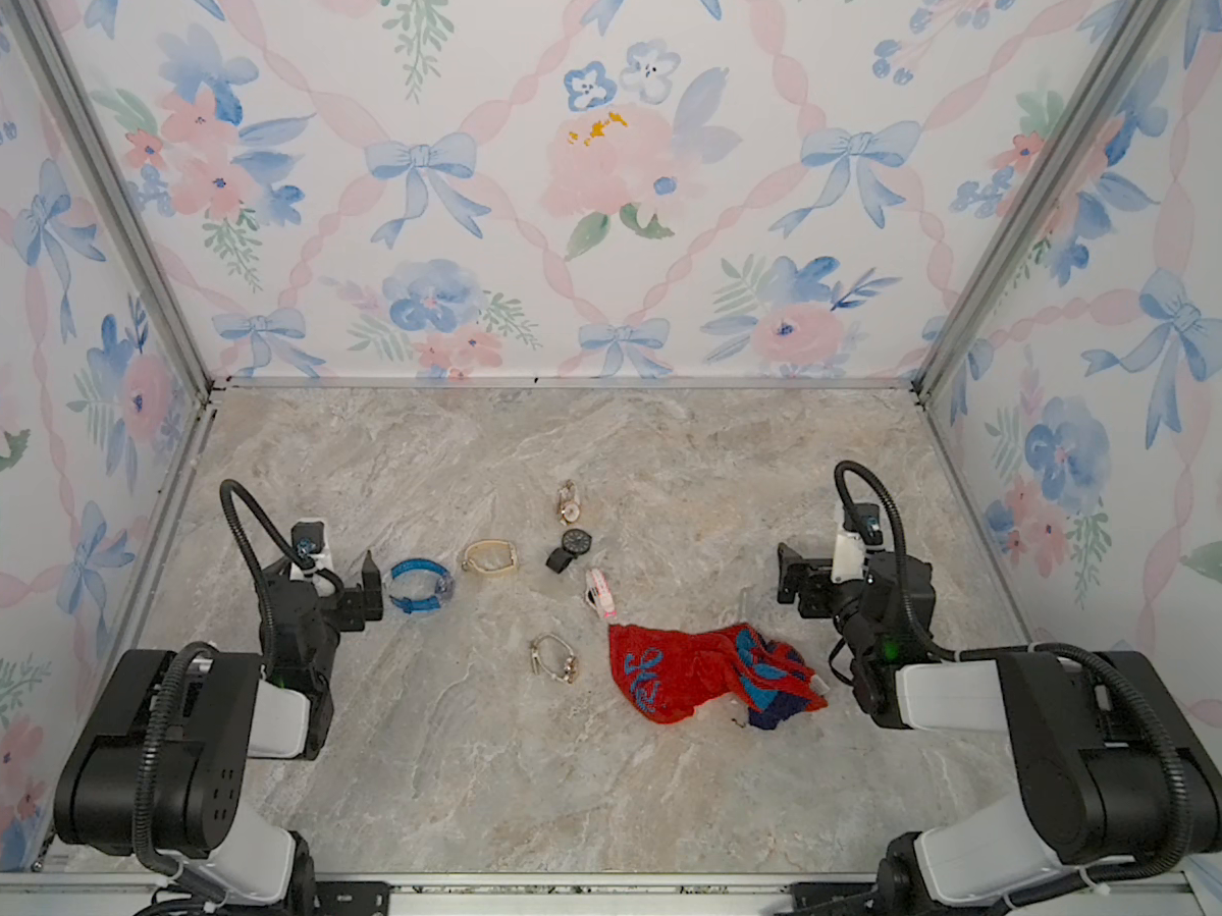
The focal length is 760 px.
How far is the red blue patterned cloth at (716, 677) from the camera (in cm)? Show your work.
True span: about 23.3 cm
Edges: (614, 677), (818, 677)
Span in the image = 818 - 614 = 204 px
Distance = focal length * true span / span in the image = 760 * 23.3 / 204 = 86.8 cm
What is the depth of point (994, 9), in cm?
84.3
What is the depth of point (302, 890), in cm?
67.2
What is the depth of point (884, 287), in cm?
113.5
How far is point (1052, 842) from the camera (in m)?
0.479
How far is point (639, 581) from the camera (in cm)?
100.9
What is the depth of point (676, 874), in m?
0.795
